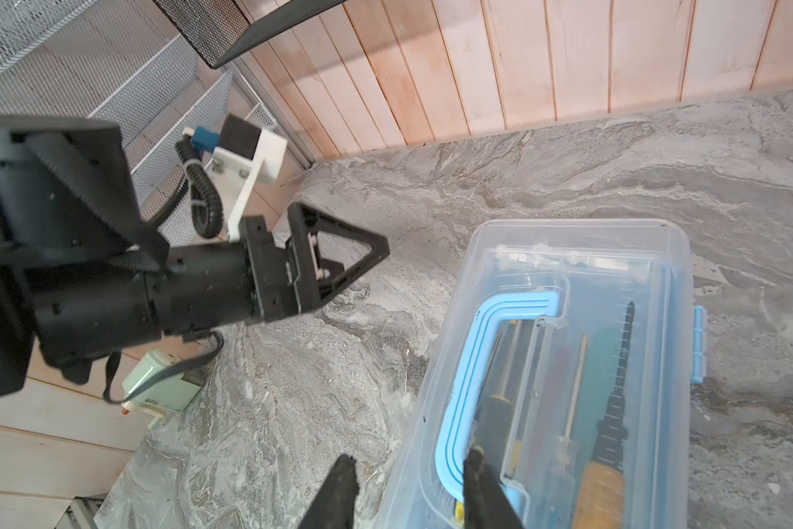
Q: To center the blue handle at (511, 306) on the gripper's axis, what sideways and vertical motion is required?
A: Right by 8.1 cm, down by 3.7 cm.
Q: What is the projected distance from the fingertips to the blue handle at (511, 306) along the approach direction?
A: Around 14.6 cm.
